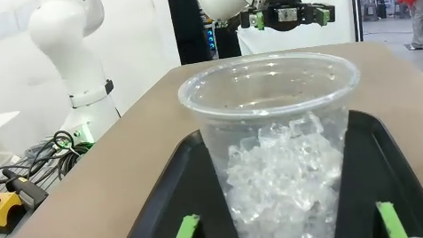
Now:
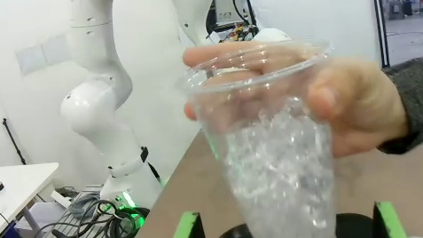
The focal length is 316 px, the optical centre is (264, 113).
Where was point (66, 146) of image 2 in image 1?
[31, 119]
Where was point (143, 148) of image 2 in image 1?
[108, 81]
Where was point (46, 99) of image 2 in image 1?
[15, 67]
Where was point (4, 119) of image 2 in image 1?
out of view
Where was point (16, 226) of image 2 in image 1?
out of view
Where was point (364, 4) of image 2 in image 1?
out of view
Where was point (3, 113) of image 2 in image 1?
out of view
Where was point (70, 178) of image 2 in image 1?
hidden
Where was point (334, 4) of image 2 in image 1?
out of view
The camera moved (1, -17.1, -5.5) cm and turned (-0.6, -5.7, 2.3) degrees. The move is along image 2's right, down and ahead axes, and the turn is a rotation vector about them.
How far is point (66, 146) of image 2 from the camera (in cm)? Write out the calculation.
In image 1: (31, 119)
Lens distortion: too large to triangulate
Depth ≈ 216.0 cm
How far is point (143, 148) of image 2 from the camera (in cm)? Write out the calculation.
In image 1: (108, 81)
Lens distortion: too large to triangulate
Depth ≈ 83.6 cm
